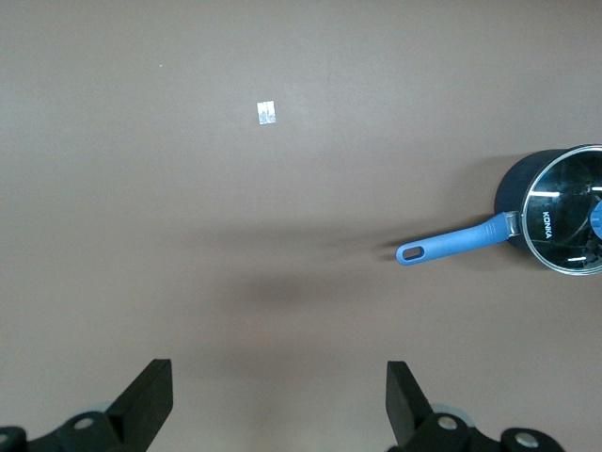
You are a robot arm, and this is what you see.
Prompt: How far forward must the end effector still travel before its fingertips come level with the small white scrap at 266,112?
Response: The small white scrap at 266,112: 0.384 m.

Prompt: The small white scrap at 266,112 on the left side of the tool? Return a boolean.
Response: True

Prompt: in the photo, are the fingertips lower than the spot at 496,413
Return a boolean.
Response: False.

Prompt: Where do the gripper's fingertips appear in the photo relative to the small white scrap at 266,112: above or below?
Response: The gripper's fingertips appear below the small white scrap at 266,112 in the photo.

